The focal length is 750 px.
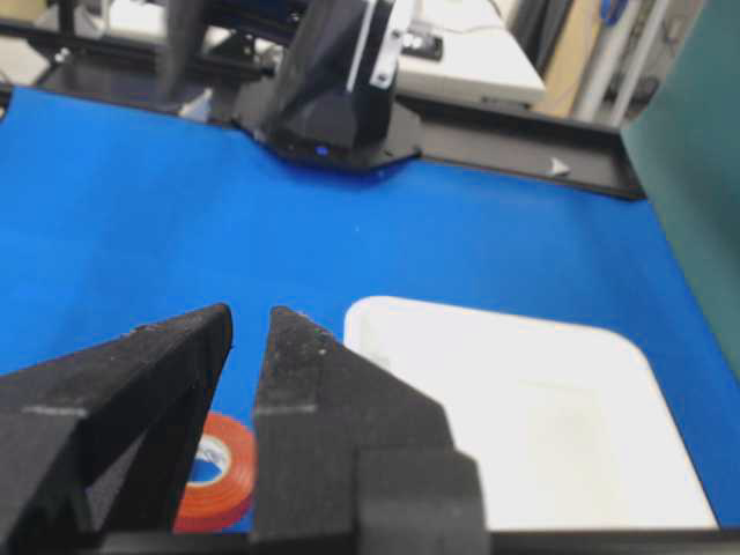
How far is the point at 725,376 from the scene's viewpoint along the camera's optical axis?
52.6cm

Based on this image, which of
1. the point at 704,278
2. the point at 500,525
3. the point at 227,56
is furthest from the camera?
the point at 227,56

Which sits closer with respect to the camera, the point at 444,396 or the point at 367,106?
the point at 444,396

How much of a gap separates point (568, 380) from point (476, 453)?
3.51 inches

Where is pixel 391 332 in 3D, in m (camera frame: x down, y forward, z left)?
(0.029, 0.499, -0.017)

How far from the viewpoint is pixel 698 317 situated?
57.9cm

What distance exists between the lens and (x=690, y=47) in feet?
2.280

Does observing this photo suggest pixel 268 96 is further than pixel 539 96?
No

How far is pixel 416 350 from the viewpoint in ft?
1.634

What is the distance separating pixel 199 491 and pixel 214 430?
0.119 ft

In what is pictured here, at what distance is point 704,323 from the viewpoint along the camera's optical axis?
1.877 feet

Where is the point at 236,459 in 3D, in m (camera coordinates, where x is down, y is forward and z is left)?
(0.093, 0.406, 0.070)

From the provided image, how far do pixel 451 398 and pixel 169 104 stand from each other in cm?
50.6

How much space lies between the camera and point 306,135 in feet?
2.356

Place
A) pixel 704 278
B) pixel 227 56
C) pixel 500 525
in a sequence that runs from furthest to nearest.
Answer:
pixel 227 56
pixel 704 278
pixel 500 525

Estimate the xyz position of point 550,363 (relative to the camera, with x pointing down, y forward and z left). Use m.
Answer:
(0.050, 0.499, -0.123)

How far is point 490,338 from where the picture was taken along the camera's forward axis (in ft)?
1.632

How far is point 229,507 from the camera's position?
1.280 ft

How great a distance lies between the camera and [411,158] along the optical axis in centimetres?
75.3

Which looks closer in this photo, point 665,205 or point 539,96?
point 665,205

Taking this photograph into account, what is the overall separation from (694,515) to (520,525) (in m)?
0.091

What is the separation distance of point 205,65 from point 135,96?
102 millimetres

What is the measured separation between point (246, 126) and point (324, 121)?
0.094m
